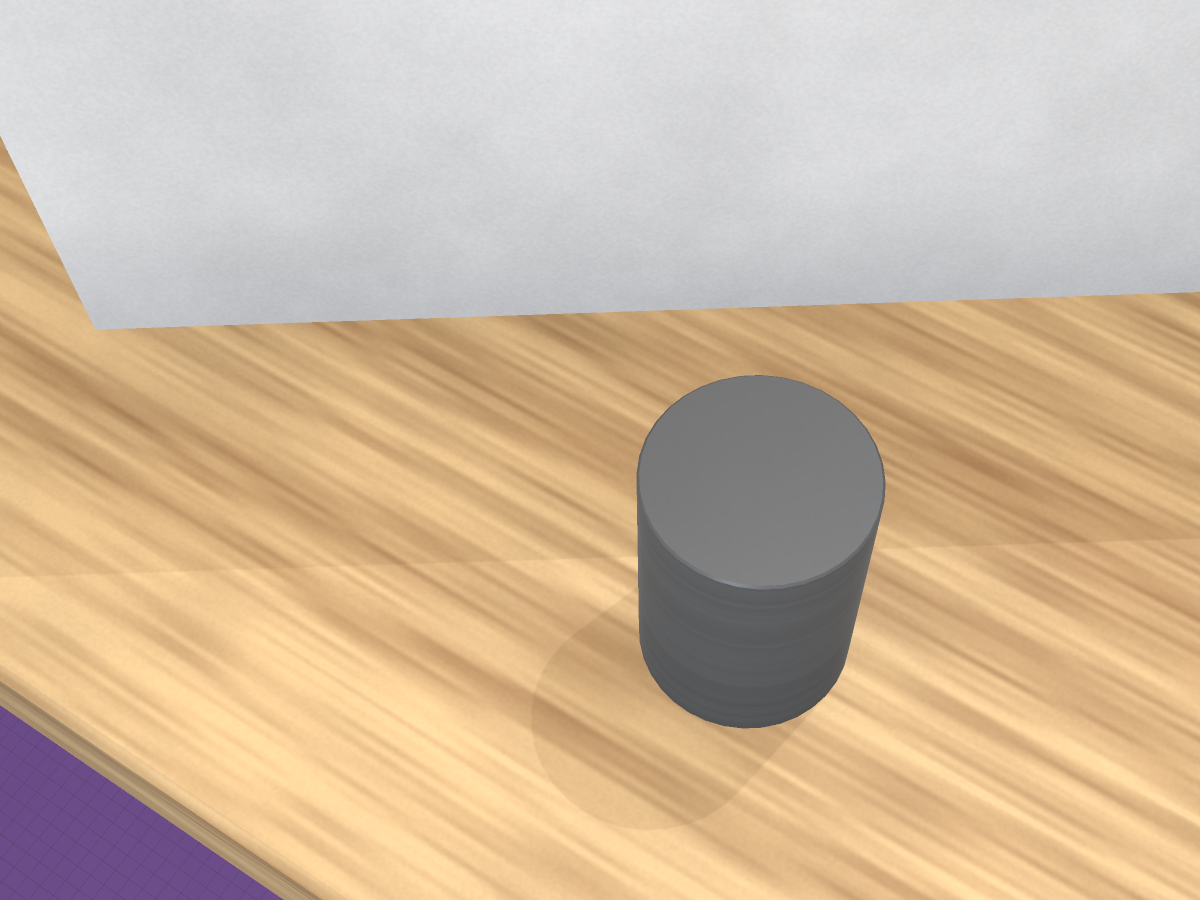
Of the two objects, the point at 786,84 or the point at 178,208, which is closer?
the point at 786,84

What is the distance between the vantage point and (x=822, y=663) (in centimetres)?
26.0

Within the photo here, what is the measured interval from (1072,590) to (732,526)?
81 millimetres

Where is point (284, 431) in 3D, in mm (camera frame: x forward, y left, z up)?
(306, 58, 3)

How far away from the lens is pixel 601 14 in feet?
0.829

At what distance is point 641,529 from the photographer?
0.795 feet

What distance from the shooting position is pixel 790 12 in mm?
253

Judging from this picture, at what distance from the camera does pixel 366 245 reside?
0.981 feet

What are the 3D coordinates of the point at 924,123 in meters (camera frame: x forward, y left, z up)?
(0.275, -0.054, 0.054)

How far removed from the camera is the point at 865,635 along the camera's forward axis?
0.282 meters

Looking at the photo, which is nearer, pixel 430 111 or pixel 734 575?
pixel 734 575

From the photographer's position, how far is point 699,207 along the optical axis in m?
0.292

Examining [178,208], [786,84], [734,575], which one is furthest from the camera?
[178,208]

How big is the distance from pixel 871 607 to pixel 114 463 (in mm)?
138

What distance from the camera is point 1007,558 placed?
28.8 centimetres

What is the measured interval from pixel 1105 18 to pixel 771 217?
0.066 metres

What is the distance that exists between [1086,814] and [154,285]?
0.615 feet

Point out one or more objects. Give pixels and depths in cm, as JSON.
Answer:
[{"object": "cylinder", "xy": [753, 546], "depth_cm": 23.3}]
